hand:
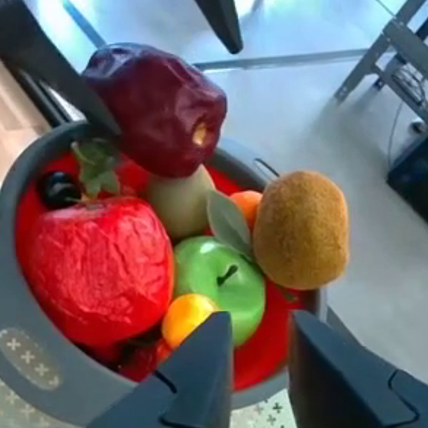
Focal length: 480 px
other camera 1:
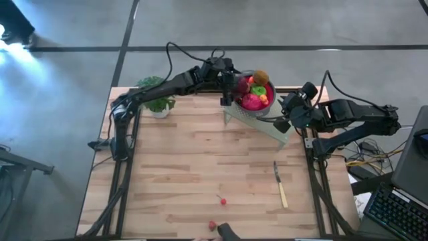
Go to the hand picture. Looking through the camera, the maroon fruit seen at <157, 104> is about 242 mm away.
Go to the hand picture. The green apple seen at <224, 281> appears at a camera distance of 287 mm.
